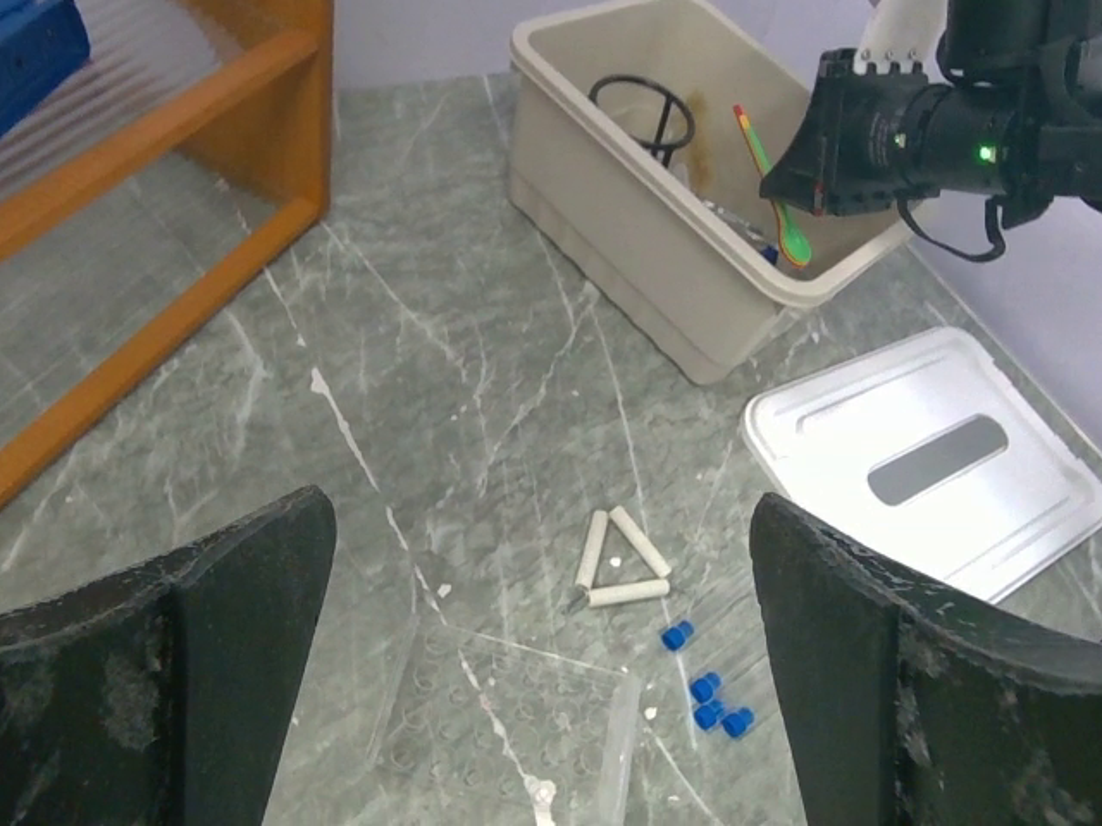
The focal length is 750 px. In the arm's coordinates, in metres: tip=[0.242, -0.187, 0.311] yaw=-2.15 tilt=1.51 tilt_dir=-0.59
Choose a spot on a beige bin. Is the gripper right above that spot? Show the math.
Beige bin: at (675, 267)
Going straight down, the gripper lands at: (398, 771)
Error right in the image ~ 0.134 m
Error up in the image ~ 0.311 m
Image right, in the arm's axes = (cos(yaw), sin(yaw)) = (cos(-2.15), sin(-2.15)) = (-0.547, -0.837)
Image up, in the arm's axes = (-sin(yaw), cos(yaw)) = (0.837, -0.547)
Move = error right * image right + error up * image up = 0.134 * (-0.547, -0.837) + 0.311 * (0.837, -0.547) = (0.187, -0.282) m
Target = tip + move = (0.242, -0.187) + (0.187, -0.282) = (0.429, -0.469) m
Length of the move = sqrt(0.187**2 + (-0.282)**2) = 0.338 m
Lined up (within 0.02 m)? 0.338 >= 0.02, so no
